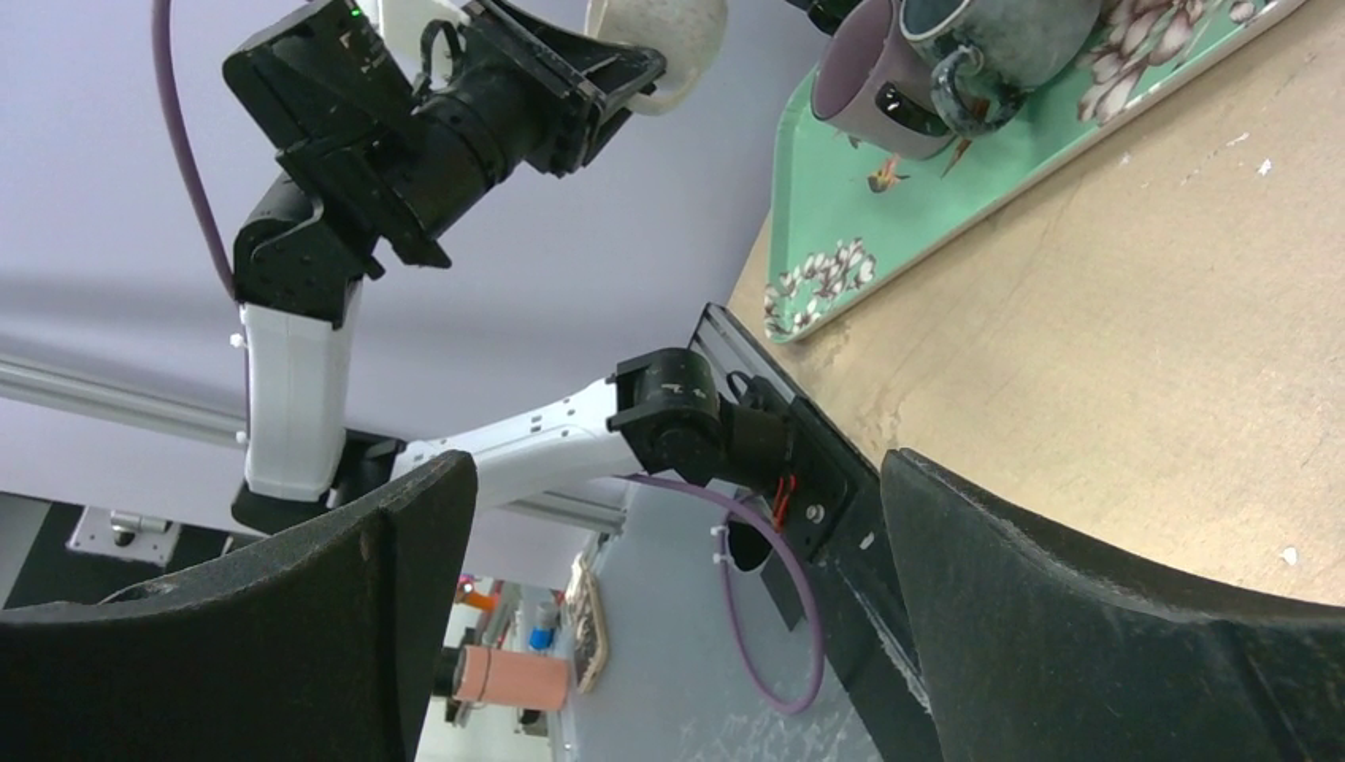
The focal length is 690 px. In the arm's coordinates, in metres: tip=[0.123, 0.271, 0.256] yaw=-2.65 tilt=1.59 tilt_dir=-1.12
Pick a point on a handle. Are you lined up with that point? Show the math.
Handle: pixel (973, 126)
Where the gripper would land if lowered straight down: (1324, 649)
Offset right in the picture ≈ 0.011 m, after correcting for the viewing angle (in raw pixels, the point is left of the landing spot)
Offset up in the picture ≈ 0.280 m
Picture right, in the arm's axes = (cos(yaw), sin(yaw)) = (cos(-2.65), sin(-2.65)) = (-0.882, -0.472)
Picture up, in the arm's axes = (-sin(yaw), cos(yaw)) = (0.472, -0.882)
Move = offset right * picture right + offset up * picture up = 0.011 * (-0.882, -0.472) + 0.280 * (0.472, -0.882) = (0.122, -0.252) m
New position = tip + move = (0.123, 0.271) + (0.122, -0.252) = (0.245, 0.019) m
Length of the move = sqrt(0.122^2 + (-0.252)^2) = 0.280 m
Lined up (within 0.02 m)? 0.280 >= 0.02, so no
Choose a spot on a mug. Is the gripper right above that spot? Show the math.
Mug: pixel (996, 46)
Where the gripper would land if lowered straight down: (1324, 649)
Offset right in the picture ≈ 0.045 m, after correcting for the viewing angle (in raw pixels, the point is left of the landing spot)
Offset up in the picture ≈ 0.305 m
Picture right, in the arm's axes = (cos(yaw), sin(yaw)) = (cos(-2.65), sin(-2.65)) = (-0.882, -0.472)
Picture up, in the arm's axes = (-sin(yaw), cos(yaw)) = (0.472, -0.882)
Move = offset right * picture right + offset up * picture up = 0.045 * (-0.882, -0.472) + 0.305 * (0.472, -0.882) = (0.104, -0.290) m
New position = tip + move = (0.123, 0.271) + (0.104, -0.290) = (0.227, -0.019) m
Length of the move = sqrt(0.104^2 + (-0.290)^2) = 0.308 m
Lined up (within 0.02 m)? 0.308 >= 0.02, so no
